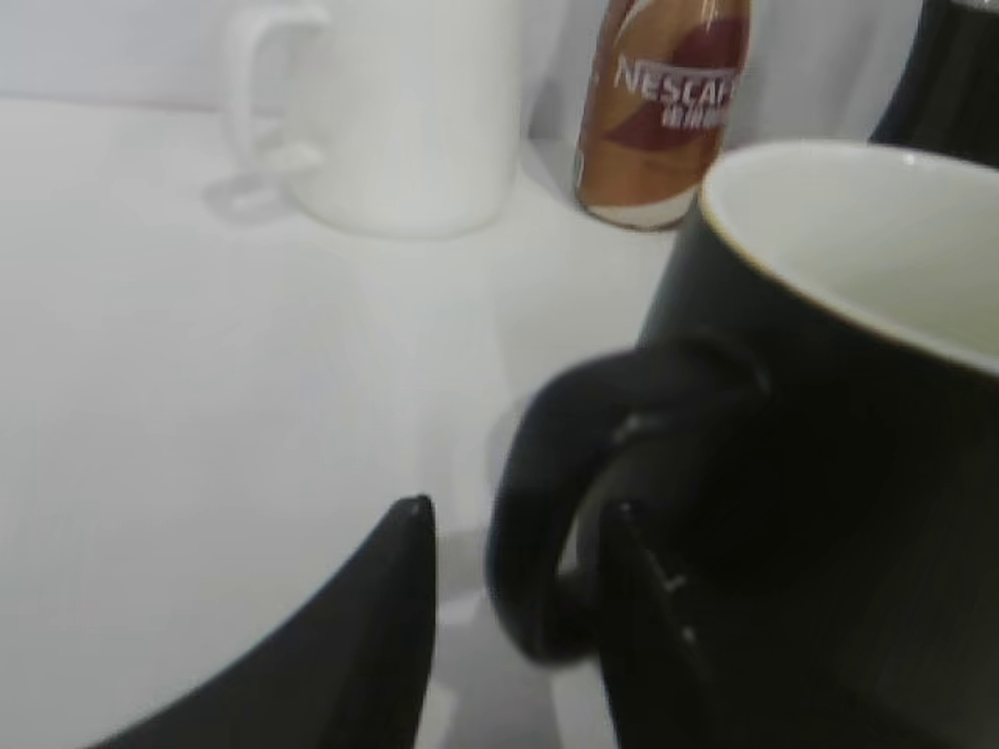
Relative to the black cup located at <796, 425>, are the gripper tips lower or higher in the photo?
lower
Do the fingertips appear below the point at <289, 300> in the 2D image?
yes
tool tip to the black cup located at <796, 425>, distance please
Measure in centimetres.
approx. 4.8 cm
